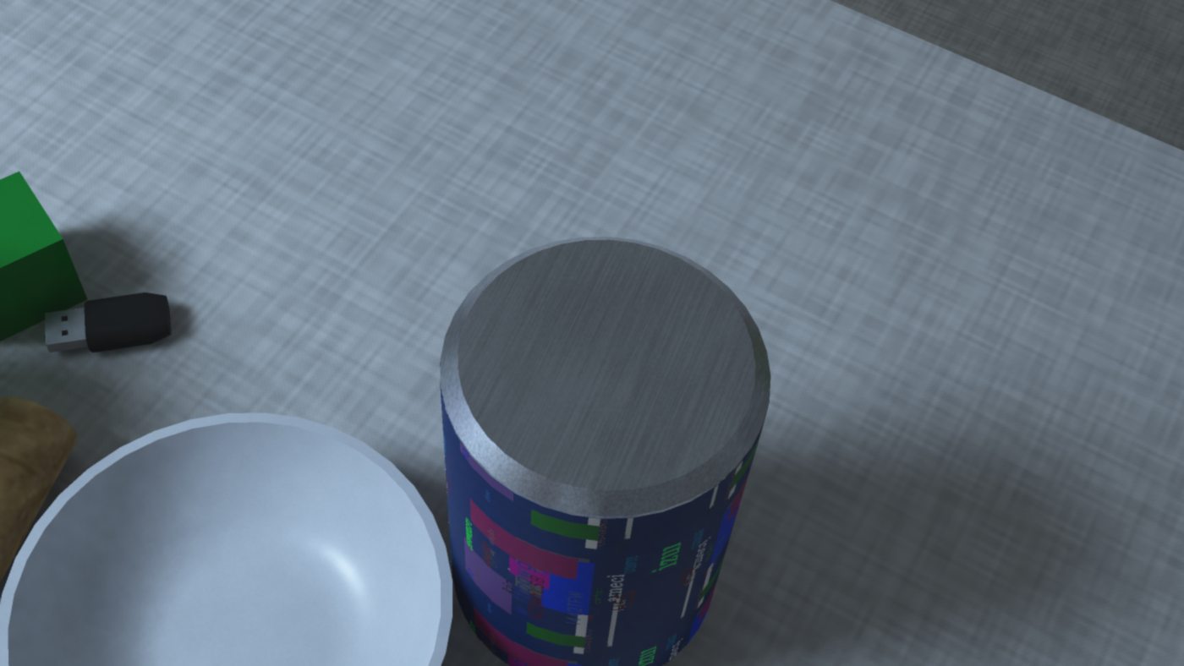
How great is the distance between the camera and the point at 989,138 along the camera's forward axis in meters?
0.514

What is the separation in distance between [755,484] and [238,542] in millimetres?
150

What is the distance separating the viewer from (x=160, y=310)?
0.445 meters

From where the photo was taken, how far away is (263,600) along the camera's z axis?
0.399 metres

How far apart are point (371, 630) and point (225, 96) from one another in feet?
0.685

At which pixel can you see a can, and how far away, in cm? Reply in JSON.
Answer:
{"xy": [596, 450], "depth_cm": 30.9}

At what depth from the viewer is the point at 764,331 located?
18.20 inches

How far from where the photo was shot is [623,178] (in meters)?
0.495

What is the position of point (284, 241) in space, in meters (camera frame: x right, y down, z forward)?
(-0.100, -0.030, 0.472)

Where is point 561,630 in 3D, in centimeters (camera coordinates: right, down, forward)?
(-0.8, 7.3, 35.7)

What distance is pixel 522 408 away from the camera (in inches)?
12.36

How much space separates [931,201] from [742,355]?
196 millimetres

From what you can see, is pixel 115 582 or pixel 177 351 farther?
pixel 177 351

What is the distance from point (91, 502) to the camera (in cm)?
39.0

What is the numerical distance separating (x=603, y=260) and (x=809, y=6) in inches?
9.73

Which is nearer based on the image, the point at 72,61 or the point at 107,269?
the point at 107,269

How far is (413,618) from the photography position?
0.385m

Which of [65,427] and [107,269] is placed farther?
[107,269]
